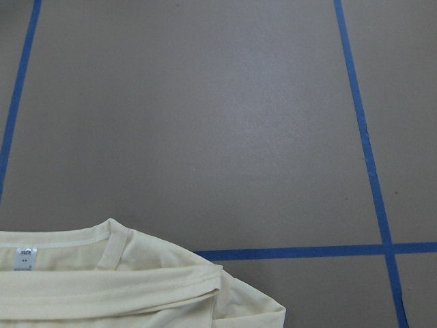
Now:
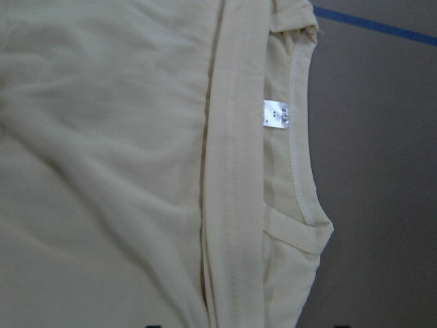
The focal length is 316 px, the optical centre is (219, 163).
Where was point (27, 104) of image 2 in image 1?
out of view
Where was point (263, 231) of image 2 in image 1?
out of view
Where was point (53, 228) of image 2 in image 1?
out of view
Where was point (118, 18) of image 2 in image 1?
out of view
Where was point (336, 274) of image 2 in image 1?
out of view
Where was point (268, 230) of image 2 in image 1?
out of view
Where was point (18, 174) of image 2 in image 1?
out of view
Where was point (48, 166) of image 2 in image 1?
out of view
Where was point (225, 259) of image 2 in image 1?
out of view
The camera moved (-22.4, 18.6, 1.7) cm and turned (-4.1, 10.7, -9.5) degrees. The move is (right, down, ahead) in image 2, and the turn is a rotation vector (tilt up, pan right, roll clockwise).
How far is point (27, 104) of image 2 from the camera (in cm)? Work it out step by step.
Same point in image 1: out of view, so can't triangulate
Depth by eye ≈ 17.9 cm
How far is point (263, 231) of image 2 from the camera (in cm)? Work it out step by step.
Same point in image 1: out of view, so can't triangulate
Depth by eye ≈ 20.5 cm
